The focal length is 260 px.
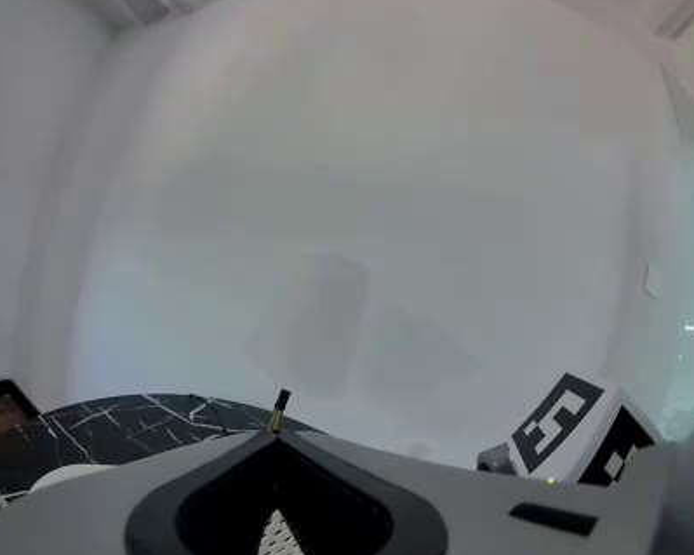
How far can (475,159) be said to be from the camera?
665mm

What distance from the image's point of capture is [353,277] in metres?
0.351

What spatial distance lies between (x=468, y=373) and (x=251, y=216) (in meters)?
0.677

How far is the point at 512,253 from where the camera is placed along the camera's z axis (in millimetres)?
649

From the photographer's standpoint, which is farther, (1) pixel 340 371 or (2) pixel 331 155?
(2) pixel 331 155

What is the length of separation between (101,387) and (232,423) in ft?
2.053

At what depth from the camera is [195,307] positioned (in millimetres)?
633

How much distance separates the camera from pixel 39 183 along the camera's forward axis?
0.633 m

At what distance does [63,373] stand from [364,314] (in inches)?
46.25

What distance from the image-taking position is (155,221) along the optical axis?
25.59 inches

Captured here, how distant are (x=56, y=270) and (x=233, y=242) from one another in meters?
0.829

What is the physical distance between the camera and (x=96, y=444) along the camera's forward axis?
235 millimetres

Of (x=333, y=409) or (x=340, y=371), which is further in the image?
(x=333, y=409)

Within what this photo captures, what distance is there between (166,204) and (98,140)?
523 millimetres

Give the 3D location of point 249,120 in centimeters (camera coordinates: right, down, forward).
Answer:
(-25.6, -46.2, 67.0)

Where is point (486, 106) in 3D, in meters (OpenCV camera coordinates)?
(0.410, -0.472, 0.676)

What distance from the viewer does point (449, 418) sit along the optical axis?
62.0cm

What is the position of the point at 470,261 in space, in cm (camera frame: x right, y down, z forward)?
(30.1, -4.0, 64.6)

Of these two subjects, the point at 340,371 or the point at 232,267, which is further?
the point at 232,267

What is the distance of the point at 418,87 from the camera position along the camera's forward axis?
67.9 centimetres

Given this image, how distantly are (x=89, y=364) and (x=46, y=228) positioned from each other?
656mm
